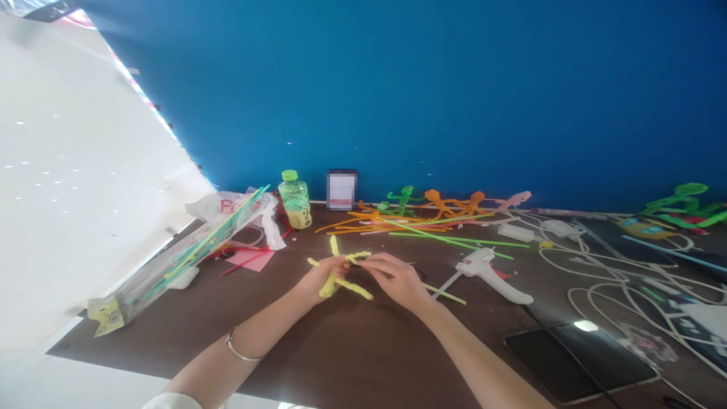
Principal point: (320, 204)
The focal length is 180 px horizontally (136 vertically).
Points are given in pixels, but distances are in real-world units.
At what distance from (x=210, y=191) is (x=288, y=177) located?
13.65 inches

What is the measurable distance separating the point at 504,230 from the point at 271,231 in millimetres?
551

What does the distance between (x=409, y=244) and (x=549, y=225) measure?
373 millimetres

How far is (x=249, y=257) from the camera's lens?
1.347 feet

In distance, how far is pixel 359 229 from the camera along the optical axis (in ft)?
1.53

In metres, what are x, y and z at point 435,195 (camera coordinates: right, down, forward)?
(0.303, -0.030, 0.475)

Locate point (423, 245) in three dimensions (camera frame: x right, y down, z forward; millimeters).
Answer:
(242, 130, 423)

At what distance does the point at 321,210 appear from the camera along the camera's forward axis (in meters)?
0.55

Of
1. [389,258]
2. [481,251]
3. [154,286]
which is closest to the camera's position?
[389,258]

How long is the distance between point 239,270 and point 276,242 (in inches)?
4.42

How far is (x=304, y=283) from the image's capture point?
1.002 feet

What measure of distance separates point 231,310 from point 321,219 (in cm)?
31.8

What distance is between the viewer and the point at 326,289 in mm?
298

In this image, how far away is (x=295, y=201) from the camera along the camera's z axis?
391 mm

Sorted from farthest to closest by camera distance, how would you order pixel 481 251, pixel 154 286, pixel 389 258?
1. pixel 481 251
2. pixel 154 286
3. pixel 389 258

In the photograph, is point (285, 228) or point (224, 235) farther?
point (285, 228)

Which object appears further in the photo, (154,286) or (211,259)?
(211,259)

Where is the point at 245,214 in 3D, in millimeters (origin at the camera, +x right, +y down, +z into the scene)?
(-177, 33, 431)

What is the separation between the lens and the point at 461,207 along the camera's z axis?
49.6 cm

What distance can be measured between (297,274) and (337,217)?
8.86 inches

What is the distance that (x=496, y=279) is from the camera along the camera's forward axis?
1.088 feet

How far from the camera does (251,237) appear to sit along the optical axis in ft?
1.58

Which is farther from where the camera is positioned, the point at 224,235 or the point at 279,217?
the point at 279,217
